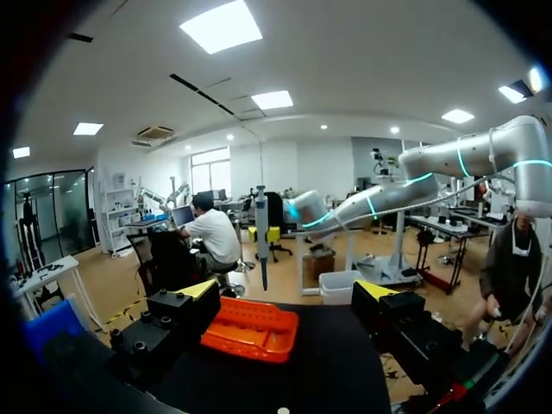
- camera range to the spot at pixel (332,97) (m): 2.539
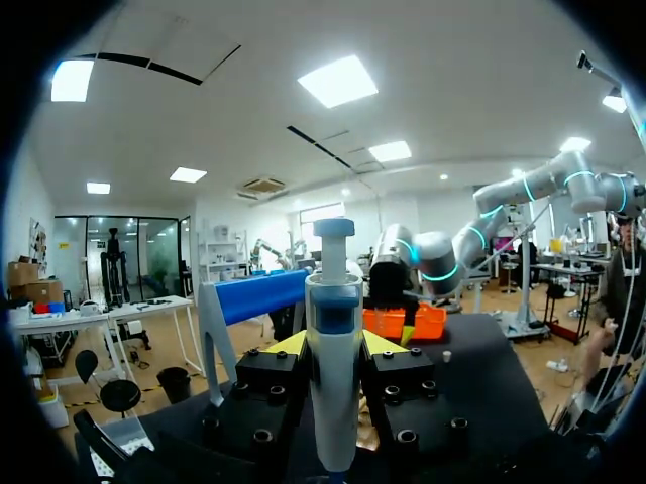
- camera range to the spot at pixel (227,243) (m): 4.626
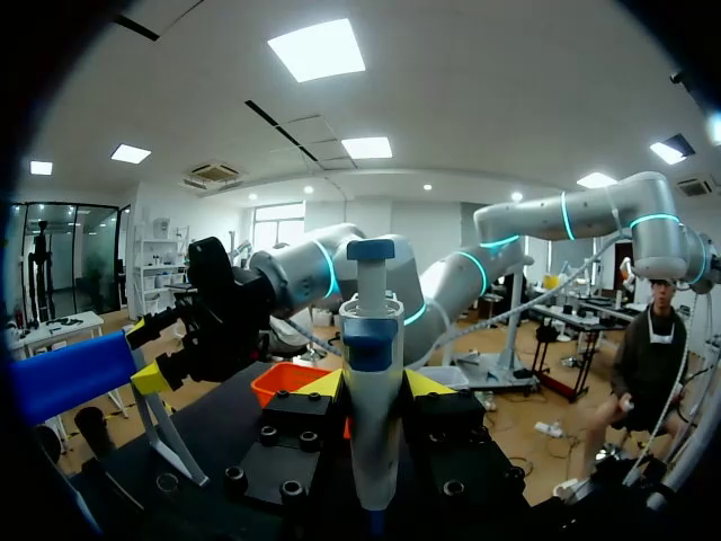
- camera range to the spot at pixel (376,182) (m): 4.067
